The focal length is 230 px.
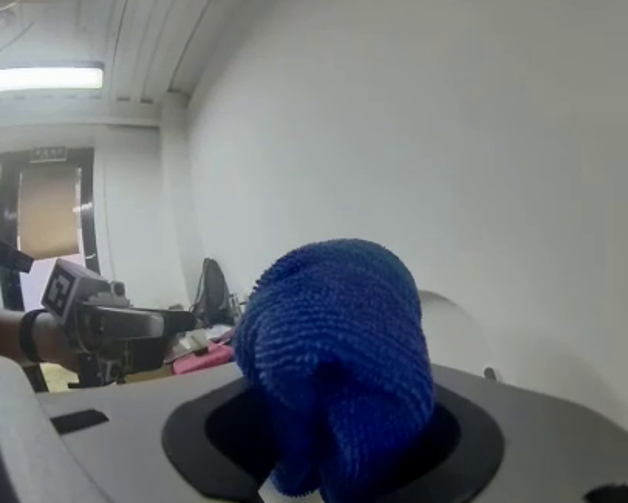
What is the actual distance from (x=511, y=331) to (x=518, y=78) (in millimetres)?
465

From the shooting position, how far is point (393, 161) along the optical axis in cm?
47.8

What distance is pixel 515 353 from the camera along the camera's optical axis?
1.050ft

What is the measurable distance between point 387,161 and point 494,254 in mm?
299

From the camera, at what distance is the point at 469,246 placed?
1.252 feet

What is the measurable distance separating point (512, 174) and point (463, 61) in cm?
25.6

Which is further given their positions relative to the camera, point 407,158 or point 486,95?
point 407,158

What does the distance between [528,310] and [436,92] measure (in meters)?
0.461

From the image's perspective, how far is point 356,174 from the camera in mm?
561

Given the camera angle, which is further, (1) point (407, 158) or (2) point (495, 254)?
(1) point (407, 158)

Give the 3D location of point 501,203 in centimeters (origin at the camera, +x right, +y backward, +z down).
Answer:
(32.8, -32.9, -7.7)

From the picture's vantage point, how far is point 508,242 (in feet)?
1.082

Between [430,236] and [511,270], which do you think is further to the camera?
[430,236]

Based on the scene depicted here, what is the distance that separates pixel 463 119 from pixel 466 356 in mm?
460

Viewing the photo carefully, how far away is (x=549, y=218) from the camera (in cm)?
27.3

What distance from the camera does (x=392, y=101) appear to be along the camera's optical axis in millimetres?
457

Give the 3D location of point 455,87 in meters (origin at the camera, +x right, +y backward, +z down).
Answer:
(0.280, -0.348, -0.324)

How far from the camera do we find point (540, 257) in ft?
0.956

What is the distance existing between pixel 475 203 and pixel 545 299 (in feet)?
0.695

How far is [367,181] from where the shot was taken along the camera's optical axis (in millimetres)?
538

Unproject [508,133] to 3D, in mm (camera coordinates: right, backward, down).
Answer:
(342, -299, -201)
